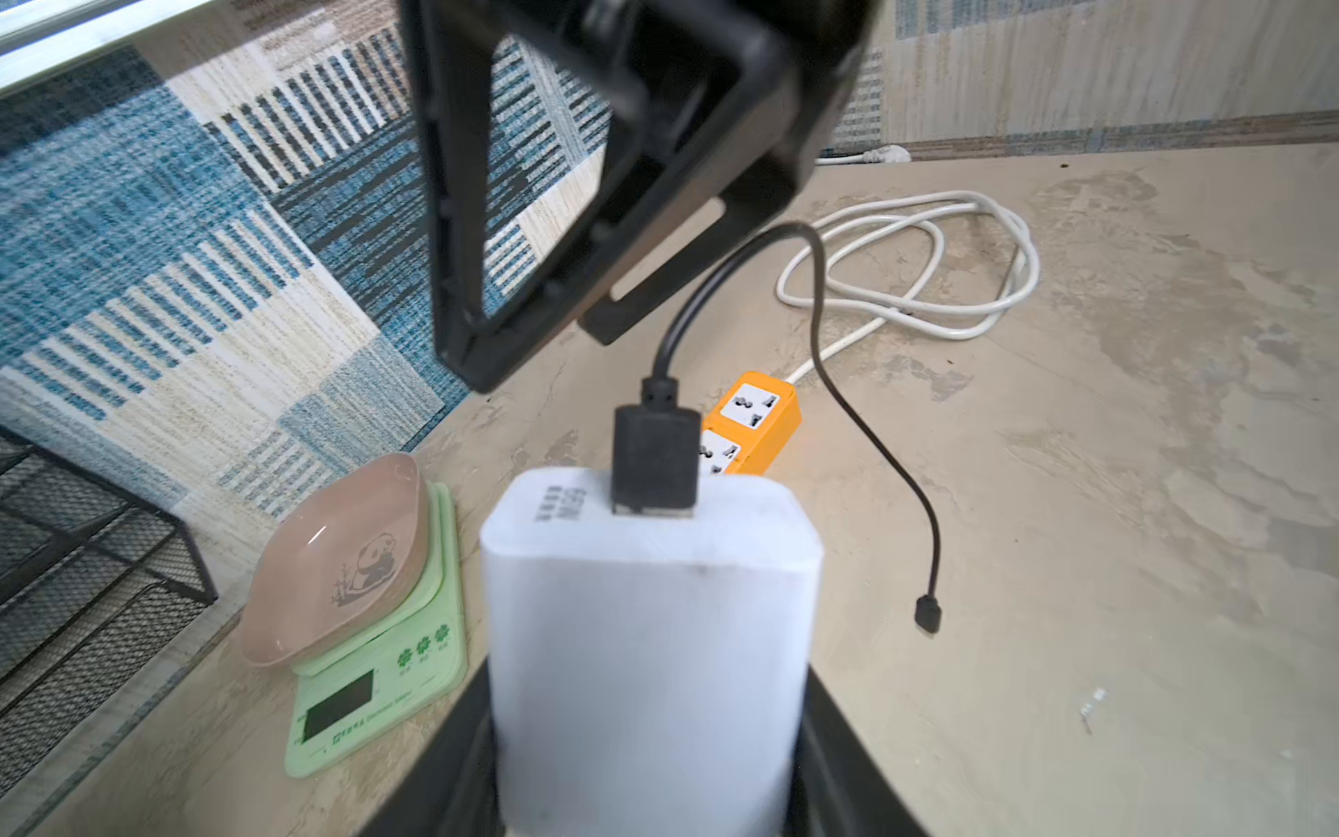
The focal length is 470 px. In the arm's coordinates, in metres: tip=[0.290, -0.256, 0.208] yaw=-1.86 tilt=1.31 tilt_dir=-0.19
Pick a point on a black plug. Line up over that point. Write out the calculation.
Black plug: at (927, 605)
Spot straight below the gripper: (648, 670)
Error right in the image ≈ 0.090 m
Error up in the image ≈ 0.081 m
Image right, in the arm's axes = (cos(yaw), sin(yaw)) = (cos(-1.86), sin(-1.86)) = (-0.285, -0.958)
Image up, in the arm's axes = (-sin(yaw), cos(yaw)) = (0.958, -0.285)
Move = error right * image right + error up * image up = 0.090 * (-0.285, -0.958) + 0.081 * (0.958, -0.285) = (0.052, -0.109) m
Goal = tip + move = (0.290, -0.256) + (0.052, -0.109) = (0.342, -0.365) m
Distance to move = sqrt(0.052^2 + (-0.109)^2) = 0.121 m
Lined up before the move (within 0.02 m)? 0.121 >= 0.02, so no
